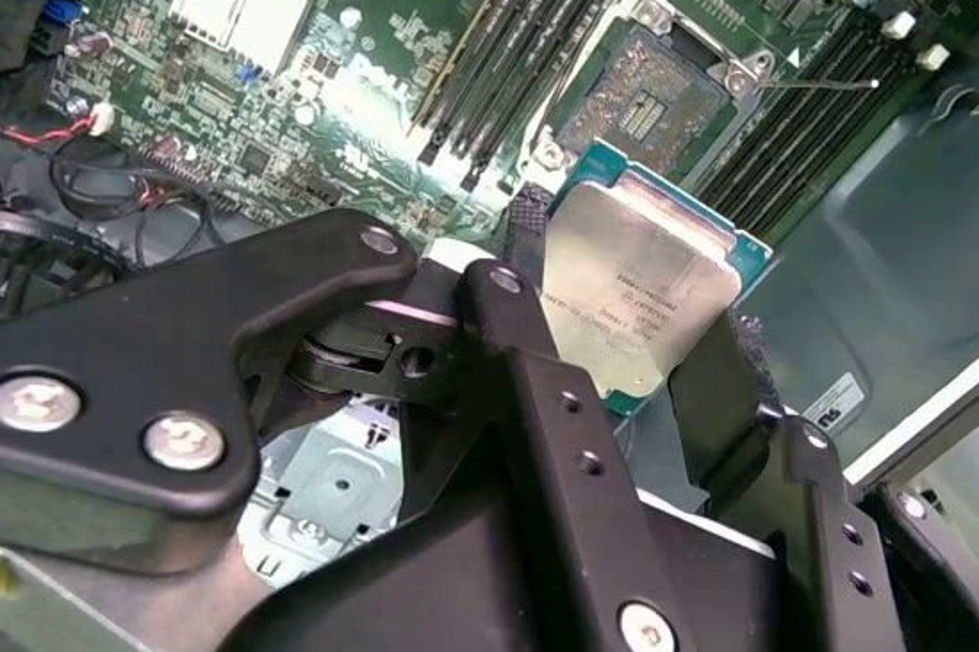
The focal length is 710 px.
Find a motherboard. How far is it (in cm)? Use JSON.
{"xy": [402, 68], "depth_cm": 29.4}
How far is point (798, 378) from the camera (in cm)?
27.5
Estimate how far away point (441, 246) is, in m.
0.123
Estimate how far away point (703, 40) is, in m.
0.286
